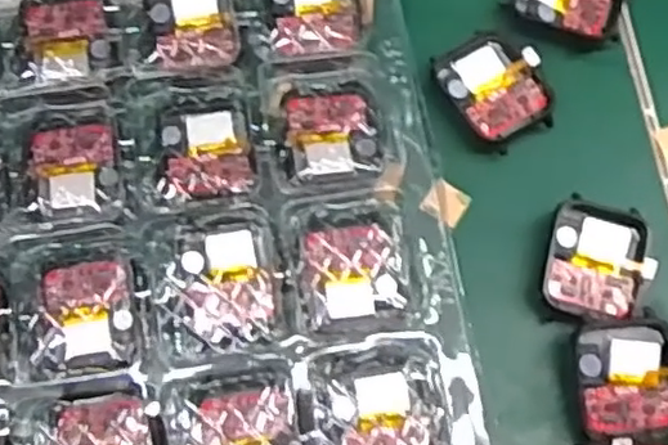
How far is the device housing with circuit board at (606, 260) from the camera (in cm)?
29.2
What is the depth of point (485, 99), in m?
0.30
